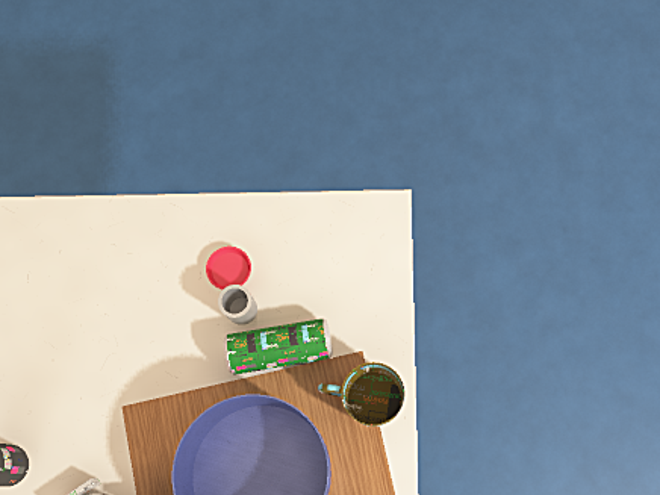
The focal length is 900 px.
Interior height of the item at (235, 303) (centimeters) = 5
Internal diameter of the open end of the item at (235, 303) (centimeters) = 3
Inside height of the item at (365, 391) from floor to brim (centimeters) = 6
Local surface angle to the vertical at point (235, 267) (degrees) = 90
